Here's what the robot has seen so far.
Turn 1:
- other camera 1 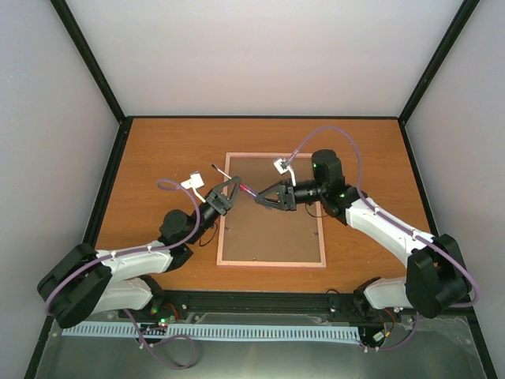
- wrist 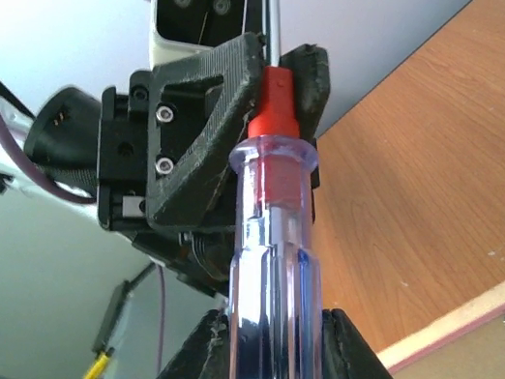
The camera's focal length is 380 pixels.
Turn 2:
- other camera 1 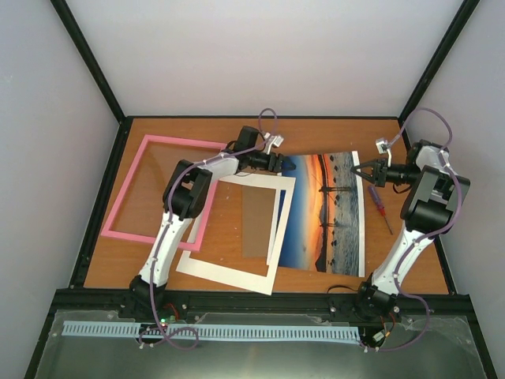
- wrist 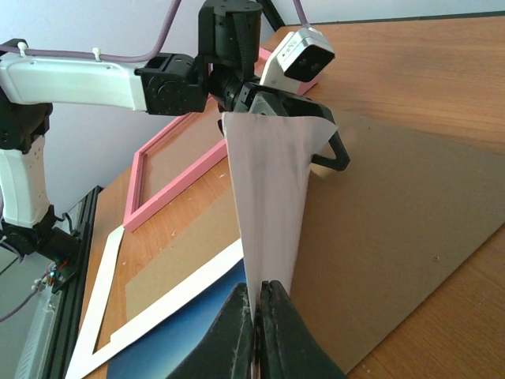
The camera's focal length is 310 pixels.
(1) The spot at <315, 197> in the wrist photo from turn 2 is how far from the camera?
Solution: That's 35.0cm.
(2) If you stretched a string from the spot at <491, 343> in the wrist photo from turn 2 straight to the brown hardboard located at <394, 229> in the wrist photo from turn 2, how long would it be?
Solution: About 10.3cm, straight-line.
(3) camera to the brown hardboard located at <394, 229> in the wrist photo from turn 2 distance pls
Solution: 26.6cm or so.
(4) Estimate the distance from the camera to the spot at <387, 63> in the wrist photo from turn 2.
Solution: The camera is 43.6cm from the spot at <387, 63> in the wrist photo from turn 2.
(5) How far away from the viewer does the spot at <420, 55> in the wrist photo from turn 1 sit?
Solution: 56.3cm, roughly.
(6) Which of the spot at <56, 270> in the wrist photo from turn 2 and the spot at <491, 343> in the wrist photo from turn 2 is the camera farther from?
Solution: Probably the spot at <56, 270> in the wrist photo from turn 2.
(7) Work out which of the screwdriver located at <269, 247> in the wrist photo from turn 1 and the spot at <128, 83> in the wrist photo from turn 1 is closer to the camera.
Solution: That's the screwdriver located at <269, 247> in the wrist photo from turn 1.
